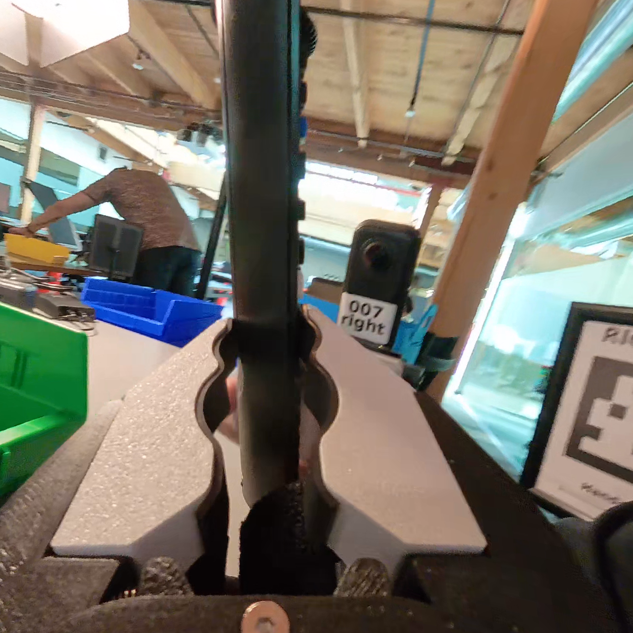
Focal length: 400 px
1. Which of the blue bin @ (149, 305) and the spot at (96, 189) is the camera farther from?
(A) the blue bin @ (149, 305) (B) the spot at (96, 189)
(B)
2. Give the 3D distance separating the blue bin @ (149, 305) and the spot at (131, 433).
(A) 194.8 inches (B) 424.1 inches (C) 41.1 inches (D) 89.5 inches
(C)
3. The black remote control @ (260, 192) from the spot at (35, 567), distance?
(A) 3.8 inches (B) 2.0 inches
(A)
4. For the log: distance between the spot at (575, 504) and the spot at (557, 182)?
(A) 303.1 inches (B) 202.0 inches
(B)
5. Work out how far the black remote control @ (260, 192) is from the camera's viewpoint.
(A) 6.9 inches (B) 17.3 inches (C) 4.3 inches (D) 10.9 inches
(C)
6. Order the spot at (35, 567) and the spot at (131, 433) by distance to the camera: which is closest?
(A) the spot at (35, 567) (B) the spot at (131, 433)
(A)
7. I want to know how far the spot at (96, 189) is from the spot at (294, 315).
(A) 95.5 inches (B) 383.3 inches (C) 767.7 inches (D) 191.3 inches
(A)
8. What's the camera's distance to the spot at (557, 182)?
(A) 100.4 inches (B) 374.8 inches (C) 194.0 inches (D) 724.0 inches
(C)
